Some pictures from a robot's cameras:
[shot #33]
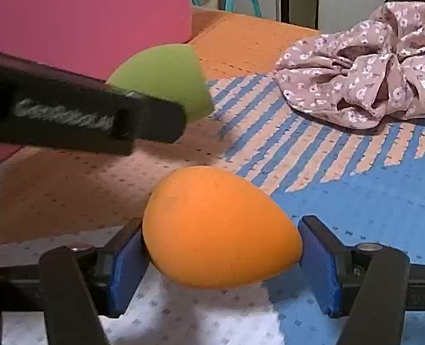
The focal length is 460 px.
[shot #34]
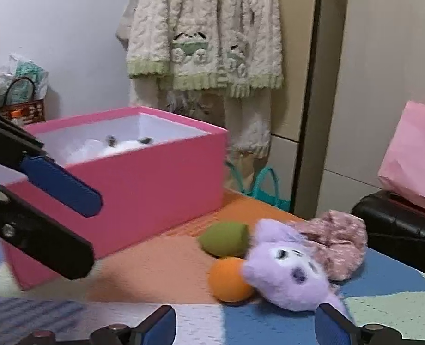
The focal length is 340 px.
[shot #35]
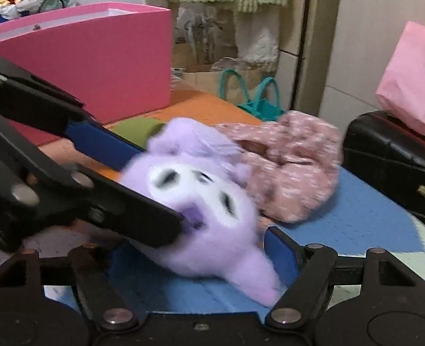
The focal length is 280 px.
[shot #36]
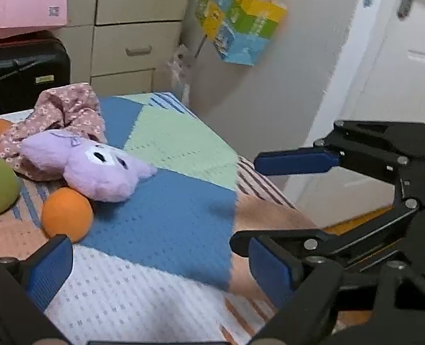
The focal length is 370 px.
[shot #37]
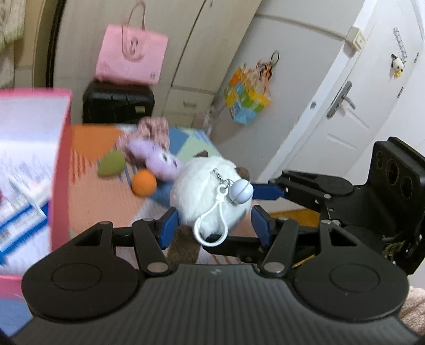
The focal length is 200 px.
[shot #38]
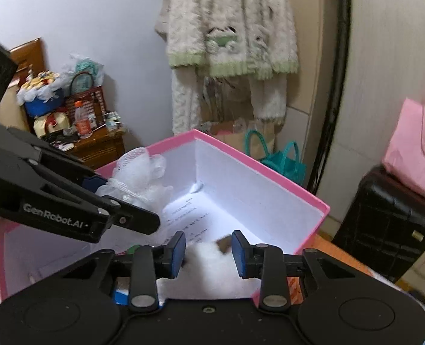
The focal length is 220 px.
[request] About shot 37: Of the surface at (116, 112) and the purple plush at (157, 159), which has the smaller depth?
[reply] the purple plush at (157, 159)
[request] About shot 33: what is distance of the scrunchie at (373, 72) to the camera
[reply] 239 millimetres
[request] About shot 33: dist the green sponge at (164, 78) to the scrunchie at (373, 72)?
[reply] 115 millimetres
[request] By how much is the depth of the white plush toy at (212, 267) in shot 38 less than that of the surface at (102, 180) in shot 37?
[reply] 135 millimetres
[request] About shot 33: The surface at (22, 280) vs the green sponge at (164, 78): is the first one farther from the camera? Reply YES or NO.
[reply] NO
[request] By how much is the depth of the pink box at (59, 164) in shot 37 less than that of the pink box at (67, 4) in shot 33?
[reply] 77 millimetres
